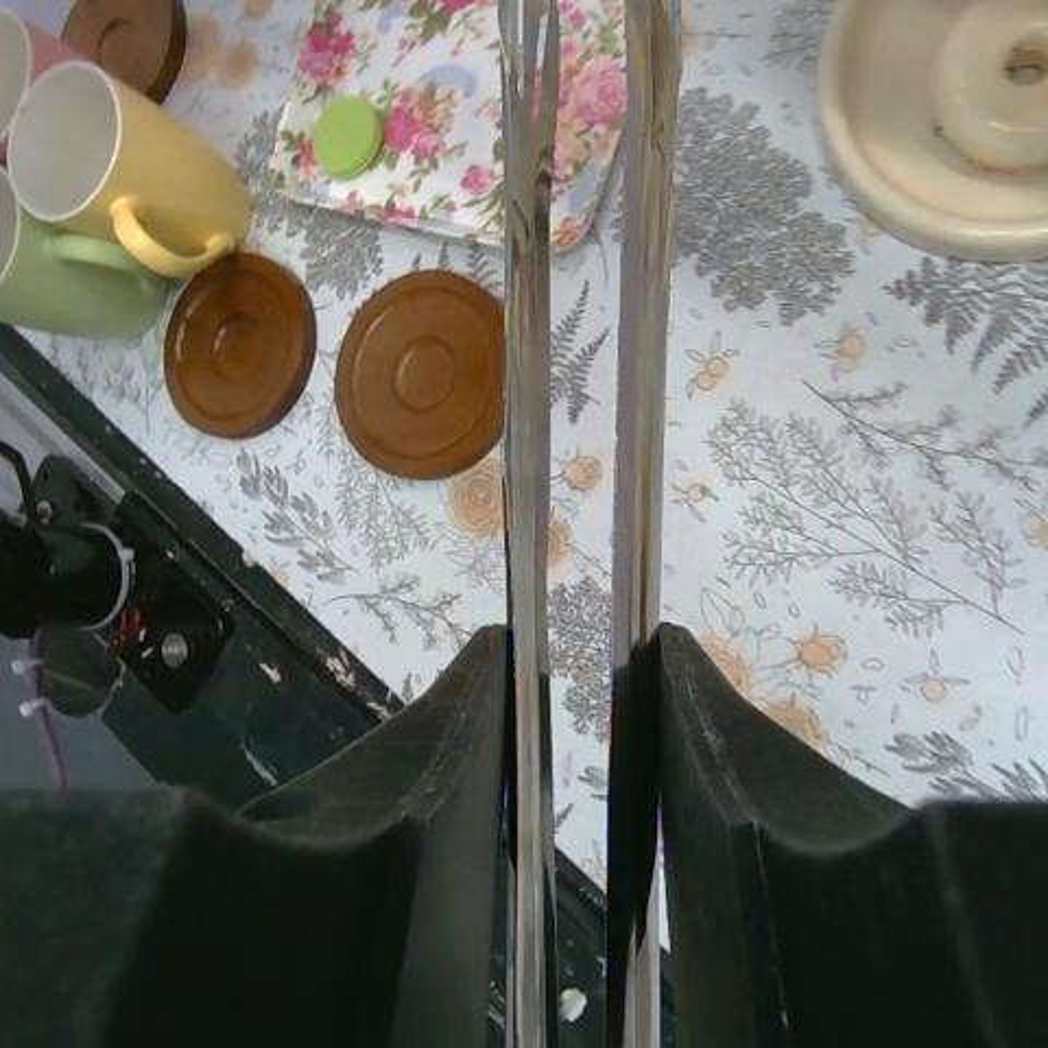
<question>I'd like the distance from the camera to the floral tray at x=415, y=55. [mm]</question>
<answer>470 millimetres</answer>
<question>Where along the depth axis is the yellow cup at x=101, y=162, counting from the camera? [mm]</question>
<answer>436 millimetres</answer>
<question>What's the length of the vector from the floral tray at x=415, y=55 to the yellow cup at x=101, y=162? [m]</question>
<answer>0.175 metres</answer>
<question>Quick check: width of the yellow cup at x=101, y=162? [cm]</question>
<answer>7.6 centimetres</answer>
